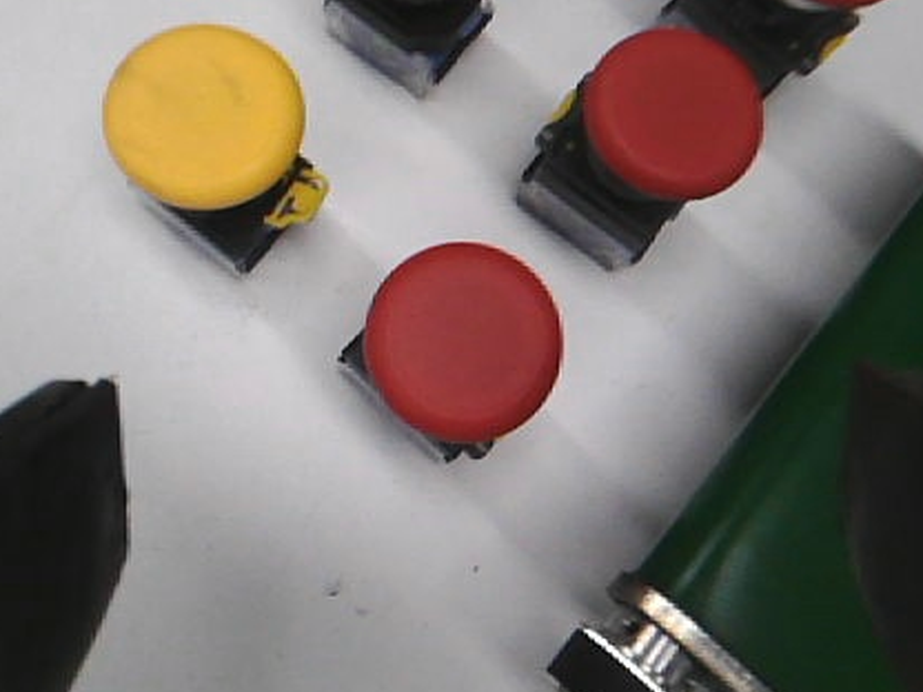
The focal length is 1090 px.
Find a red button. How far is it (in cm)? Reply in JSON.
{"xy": [464, 322], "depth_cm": 20.7}
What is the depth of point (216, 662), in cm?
25.2
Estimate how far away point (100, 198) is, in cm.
27.7
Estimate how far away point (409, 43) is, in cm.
27.1
